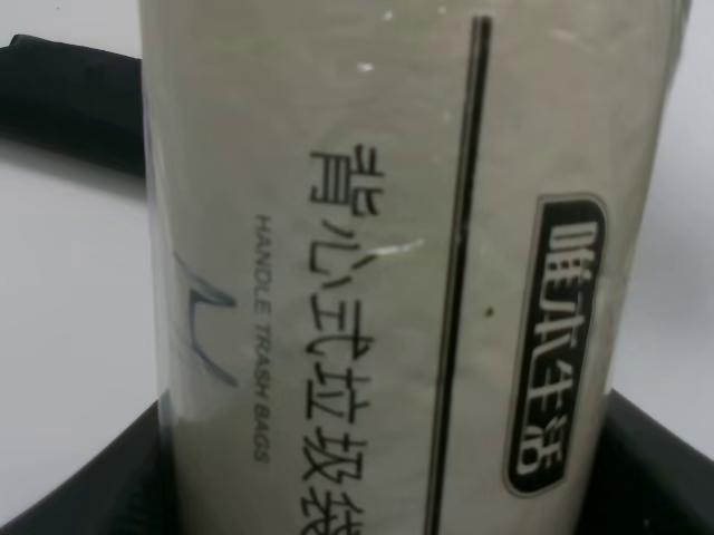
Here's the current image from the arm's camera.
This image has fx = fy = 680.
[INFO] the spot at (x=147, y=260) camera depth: 0.377 m.
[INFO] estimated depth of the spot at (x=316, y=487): 0.065 m.
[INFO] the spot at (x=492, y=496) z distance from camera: 0.070 m.
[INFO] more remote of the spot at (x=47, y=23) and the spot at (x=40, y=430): The spot at (x=47, y=23).
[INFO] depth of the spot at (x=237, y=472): 0.069 m.
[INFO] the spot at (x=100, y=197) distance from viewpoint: 0.392 m.
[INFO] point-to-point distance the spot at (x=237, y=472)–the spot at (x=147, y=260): 0.326 m.
